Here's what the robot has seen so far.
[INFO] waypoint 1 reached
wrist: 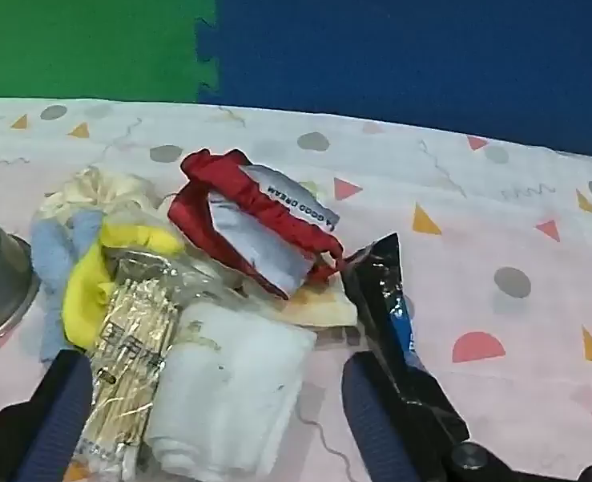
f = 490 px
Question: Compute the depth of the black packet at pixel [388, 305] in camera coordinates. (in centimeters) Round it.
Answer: 28

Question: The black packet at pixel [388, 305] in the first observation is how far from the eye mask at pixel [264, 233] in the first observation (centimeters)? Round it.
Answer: 8

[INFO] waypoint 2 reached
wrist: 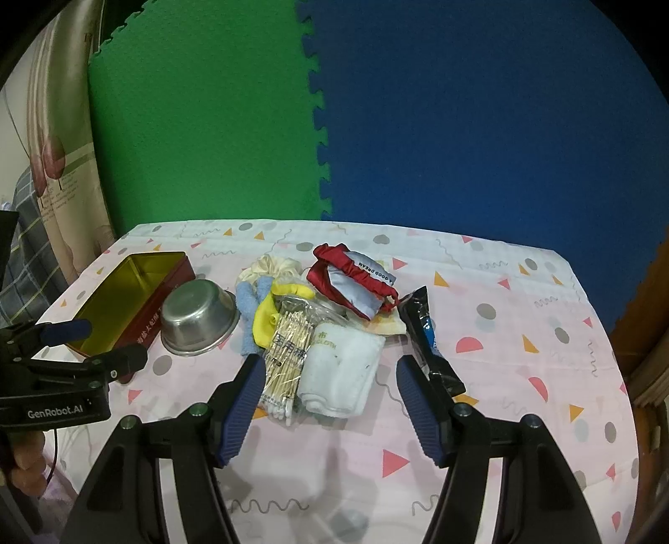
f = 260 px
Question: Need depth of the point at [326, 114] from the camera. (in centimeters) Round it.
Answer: 39

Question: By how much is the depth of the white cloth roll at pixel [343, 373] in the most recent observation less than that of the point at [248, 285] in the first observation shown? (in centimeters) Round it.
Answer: 7

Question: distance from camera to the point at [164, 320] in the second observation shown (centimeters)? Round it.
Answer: 28

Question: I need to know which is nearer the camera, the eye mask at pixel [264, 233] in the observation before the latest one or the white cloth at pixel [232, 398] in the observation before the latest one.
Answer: white cloth

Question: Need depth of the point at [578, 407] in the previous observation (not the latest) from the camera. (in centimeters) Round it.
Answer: 26

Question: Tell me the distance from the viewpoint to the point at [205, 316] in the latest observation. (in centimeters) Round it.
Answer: 29

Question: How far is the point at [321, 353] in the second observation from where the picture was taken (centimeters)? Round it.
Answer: 21

